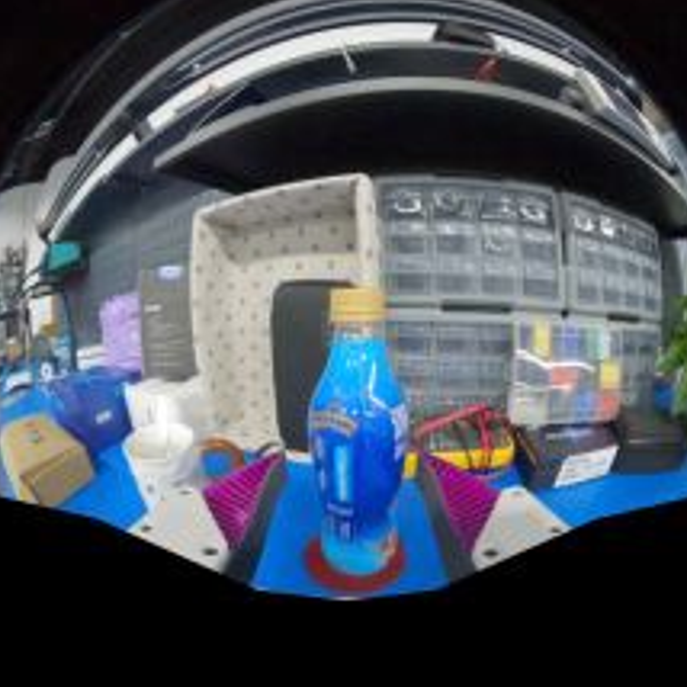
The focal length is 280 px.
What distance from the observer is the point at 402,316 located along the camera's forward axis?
1.209 ft

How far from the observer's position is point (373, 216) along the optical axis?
0.28 meters

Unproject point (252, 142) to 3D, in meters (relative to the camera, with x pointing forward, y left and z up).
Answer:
(0.305, 0.131, 0.285)

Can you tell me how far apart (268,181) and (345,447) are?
1.754 ft

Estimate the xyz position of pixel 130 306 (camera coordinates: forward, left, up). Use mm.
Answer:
(439, 432, 75)

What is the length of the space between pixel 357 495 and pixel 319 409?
0.190 ft

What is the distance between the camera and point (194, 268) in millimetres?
342

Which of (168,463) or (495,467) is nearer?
(168,463)

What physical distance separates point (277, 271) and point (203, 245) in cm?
11.9

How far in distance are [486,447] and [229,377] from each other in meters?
0.38

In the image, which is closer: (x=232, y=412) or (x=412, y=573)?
(x=412, y=573)

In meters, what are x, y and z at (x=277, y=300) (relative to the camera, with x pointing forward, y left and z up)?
(0.317, 0.076, 0.050)

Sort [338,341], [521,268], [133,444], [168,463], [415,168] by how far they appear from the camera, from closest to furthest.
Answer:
[338,341]
[168,463]
[133,444]
[521,268]
[415,168]

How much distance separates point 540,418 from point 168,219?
1.00 meters

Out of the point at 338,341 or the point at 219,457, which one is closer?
the point at 338,341

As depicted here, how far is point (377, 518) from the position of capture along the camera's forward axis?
15.6 cm

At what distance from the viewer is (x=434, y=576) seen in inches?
6.30

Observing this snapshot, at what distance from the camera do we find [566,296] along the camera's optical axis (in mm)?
295

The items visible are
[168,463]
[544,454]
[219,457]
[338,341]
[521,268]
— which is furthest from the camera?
[219,457]

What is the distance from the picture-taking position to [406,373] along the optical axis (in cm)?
39.1

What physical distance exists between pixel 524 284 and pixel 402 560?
1.180ft

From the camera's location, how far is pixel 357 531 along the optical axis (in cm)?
15.7

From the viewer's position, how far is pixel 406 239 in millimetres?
355
